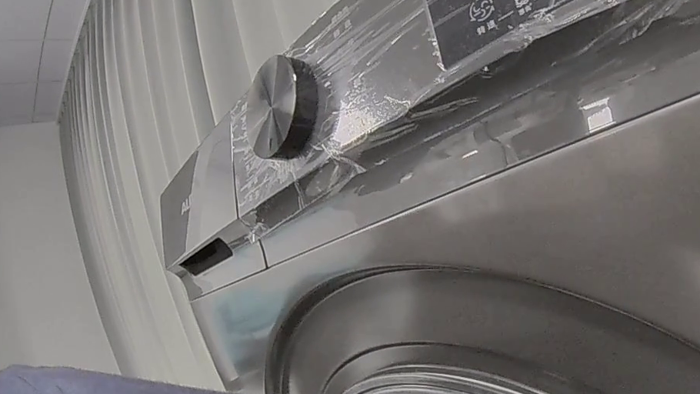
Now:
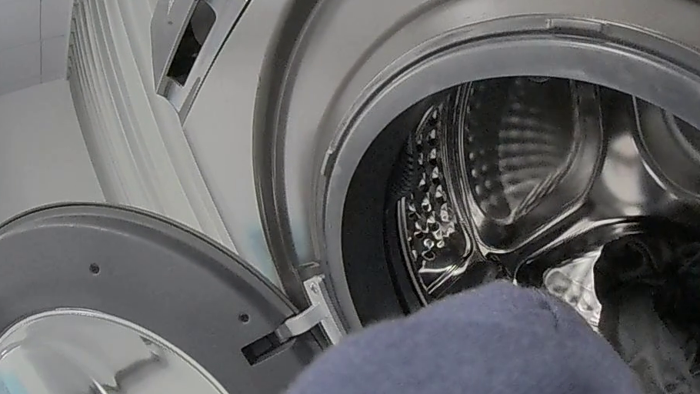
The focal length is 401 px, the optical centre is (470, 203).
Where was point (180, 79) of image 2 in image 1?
[192, 271]
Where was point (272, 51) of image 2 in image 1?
[285, 311]
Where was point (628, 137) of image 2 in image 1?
hidden
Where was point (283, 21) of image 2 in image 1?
[296, 298]
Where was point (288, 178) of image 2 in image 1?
out of view
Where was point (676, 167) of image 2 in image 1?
hidden
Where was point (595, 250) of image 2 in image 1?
out of view
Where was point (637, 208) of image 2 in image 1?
out of view
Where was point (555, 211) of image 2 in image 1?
hidden
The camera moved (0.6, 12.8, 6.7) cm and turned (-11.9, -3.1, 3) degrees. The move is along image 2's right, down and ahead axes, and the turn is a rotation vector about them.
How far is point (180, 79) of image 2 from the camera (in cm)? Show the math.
In image 1: (192, 271)
Lens distortion: too large to triangulate
Estimated depth ~ 31.1 cm
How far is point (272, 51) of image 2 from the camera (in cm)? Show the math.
In image 1: (285, 311)
Lens distortion: too large to triangulate
Estimated depth ~ 23.6 cm
